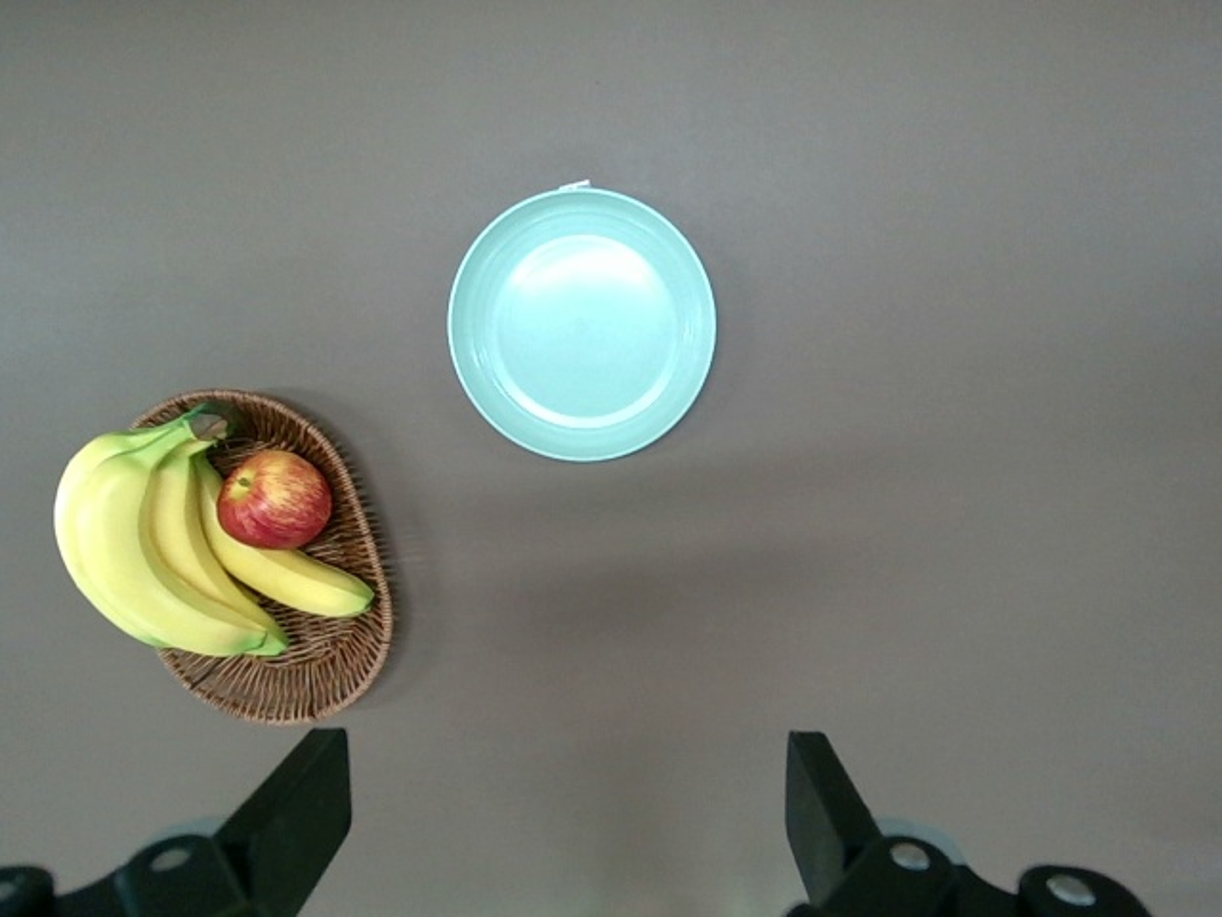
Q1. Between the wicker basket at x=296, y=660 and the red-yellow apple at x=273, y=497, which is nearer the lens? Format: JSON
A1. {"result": "red-yellow apple"}

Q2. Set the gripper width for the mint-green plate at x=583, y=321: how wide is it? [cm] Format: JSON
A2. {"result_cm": 20.1}

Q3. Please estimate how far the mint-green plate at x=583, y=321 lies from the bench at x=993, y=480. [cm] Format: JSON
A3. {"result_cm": 34.3}

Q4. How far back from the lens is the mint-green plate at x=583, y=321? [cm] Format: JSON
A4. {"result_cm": 56.3}

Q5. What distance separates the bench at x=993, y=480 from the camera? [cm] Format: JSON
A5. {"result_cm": 57.7}

